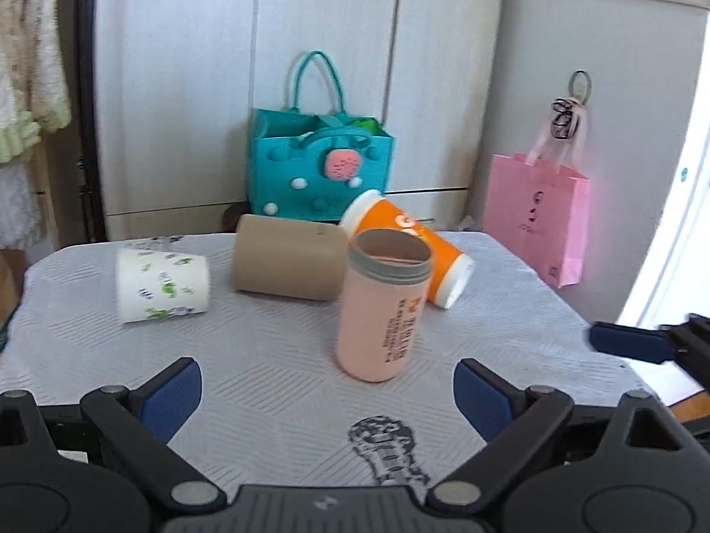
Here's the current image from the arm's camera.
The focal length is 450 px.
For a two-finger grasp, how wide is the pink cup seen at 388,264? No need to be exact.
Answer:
That'd be about 6 cm.
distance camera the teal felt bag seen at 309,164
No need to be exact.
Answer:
Roughly 89 cm from the viewpoint.
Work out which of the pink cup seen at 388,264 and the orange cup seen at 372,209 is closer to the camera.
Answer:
Looks like the pink cup.
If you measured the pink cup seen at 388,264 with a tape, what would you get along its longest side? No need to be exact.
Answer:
Roughly 12 cm.
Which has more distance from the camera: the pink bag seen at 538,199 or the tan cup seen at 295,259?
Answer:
The pink bag is farther.
